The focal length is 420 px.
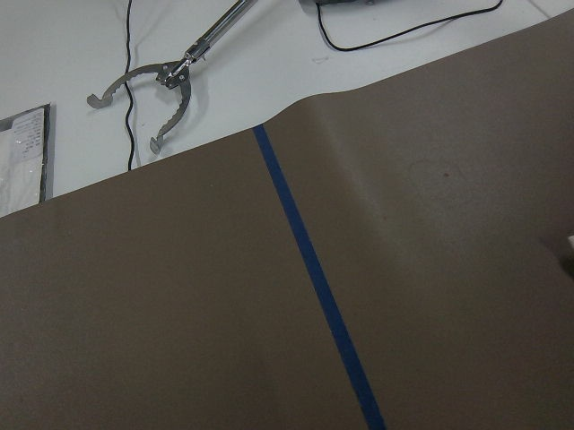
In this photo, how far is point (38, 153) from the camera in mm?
546

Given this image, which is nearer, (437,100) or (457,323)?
(457,323)

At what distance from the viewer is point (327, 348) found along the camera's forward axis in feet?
0.882

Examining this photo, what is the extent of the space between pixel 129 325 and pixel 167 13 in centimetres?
54.6

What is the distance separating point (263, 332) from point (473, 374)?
0.132 metres

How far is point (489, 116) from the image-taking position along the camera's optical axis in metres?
0.341

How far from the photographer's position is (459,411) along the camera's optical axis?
0.239m

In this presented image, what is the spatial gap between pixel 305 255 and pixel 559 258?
169 millimetres

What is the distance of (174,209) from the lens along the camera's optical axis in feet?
1.131

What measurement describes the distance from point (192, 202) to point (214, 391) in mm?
150

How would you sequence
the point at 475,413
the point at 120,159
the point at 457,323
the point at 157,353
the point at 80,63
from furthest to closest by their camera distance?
the point at 80,63 > the point at 120,159 > the point at 157,353 > the point at 457,323 > the point at 475,413

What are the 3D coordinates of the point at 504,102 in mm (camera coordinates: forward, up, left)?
(346, 96, -180)

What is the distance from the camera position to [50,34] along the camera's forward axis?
26.93 inches

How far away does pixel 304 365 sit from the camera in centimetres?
26.6

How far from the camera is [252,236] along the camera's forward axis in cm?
32.0

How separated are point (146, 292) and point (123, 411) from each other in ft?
0.266

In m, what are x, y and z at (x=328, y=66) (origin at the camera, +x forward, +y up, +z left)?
(0.549, 0.199, -0.054)

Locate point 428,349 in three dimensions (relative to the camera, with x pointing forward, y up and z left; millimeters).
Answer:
(259, -82, -87)

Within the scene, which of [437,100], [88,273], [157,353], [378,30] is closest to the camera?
[157,353]

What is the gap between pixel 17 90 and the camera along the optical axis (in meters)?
0.623

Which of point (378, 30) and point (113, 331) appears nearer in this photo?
point (113, 331)

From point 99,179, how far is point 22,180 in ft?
0.354
